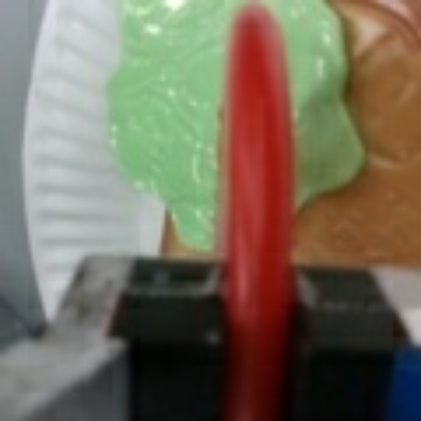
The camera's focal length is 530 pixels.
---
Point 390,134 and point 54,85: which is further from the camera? The farther one is point 54,85.
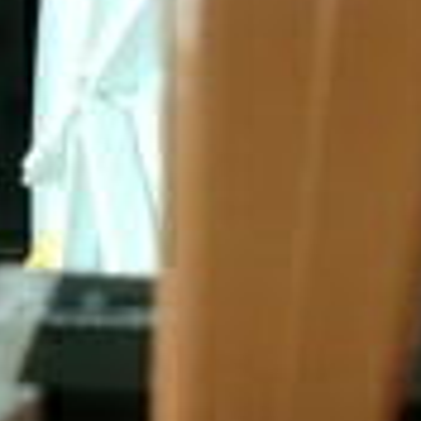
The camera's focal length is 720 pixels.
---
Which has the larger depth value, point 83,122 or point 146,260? Point 83,122.
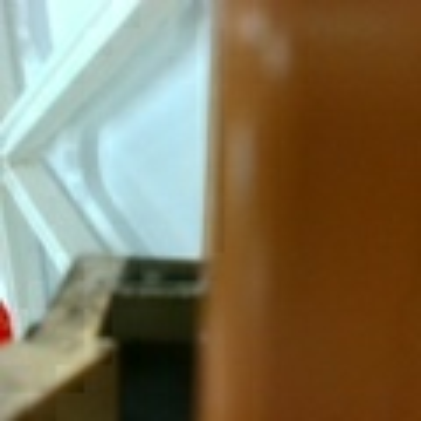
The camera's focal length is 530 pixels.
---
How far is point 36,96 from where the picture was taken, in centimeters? 12.7 cm or so.
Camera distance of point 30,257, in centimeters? The camera is 17.1 cm from point 30,257.
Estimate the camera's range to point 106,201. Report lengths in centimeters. Depth: 14.8 cm.
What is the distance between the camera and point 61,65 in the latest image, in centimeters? Its depth is about 11.5 cm.
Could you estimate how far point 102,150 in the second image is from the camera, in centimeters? About 17.2 cm.
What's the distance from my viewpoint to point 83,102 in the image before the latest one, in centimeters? Around 18.8 cm.
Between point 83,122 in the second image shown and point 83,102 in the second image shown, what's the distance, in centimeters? Around 0.6 cm.
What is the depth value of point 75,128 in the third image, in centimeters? 14.4 cm from the camera.
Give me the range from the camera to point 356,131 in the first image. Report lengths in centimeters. Roughly 10.9 cm.
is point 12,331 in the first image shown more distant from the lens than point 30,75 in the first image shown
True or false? true
